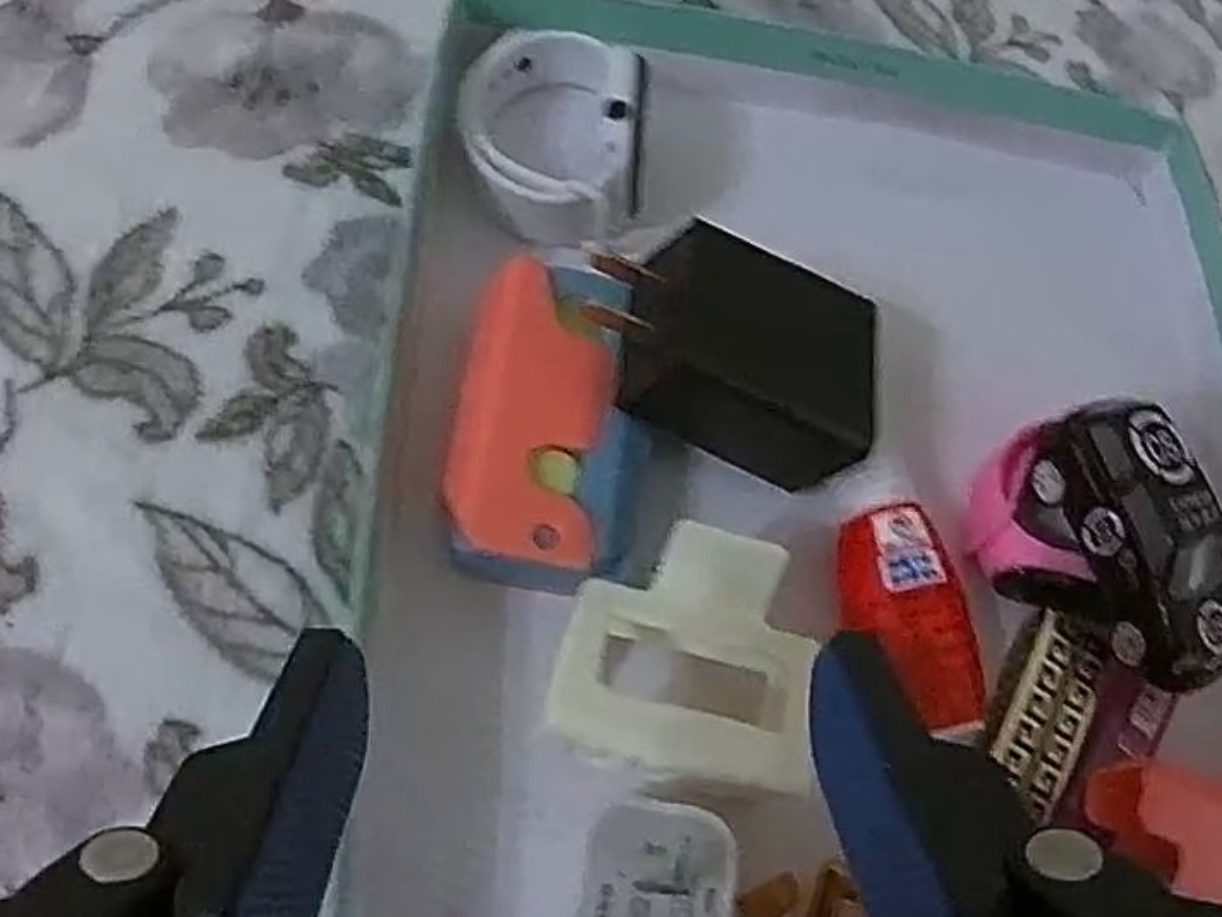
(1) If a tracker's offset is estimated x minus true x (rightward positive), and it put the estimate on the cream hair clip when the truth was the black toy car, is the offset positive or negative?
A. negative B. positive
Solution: A. negative
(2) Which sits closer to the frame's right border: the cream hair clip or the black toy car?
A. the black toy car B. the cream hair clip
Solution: A. the black toy car
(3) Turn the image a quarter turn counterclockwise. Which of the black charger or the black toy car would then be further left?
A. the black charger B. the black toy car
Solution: A. the black charger
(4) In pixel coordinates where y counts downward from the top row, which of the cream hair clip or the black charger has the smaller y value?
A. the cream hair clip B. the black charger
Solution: B. the black charger
